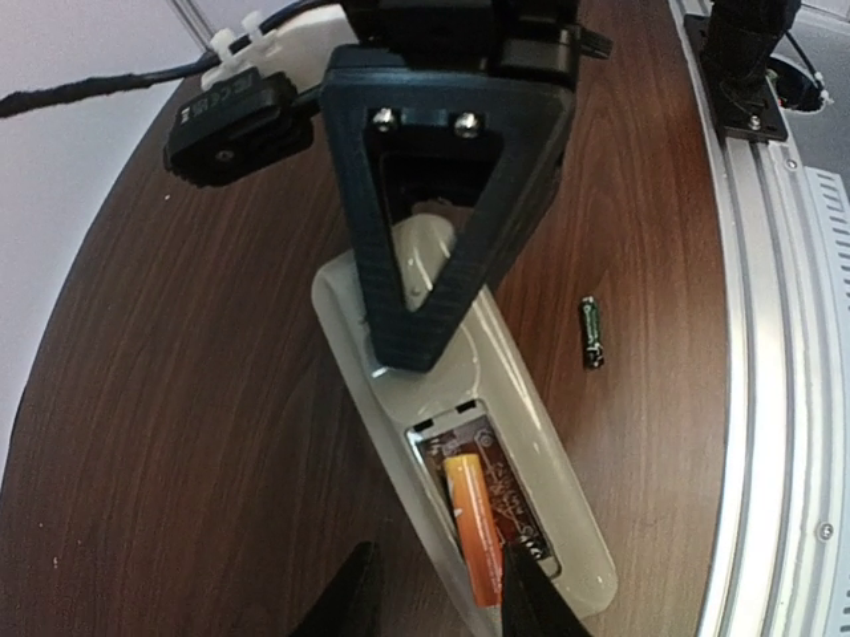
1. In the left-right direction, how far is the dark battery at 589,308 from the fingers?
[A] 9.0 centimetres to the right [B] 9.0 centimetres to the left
A
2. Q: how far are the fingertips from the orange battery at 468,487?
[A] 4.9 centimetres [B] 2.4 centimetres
B
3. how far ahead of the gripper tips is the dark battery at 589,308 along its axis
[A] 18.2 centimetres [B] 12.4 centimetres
A
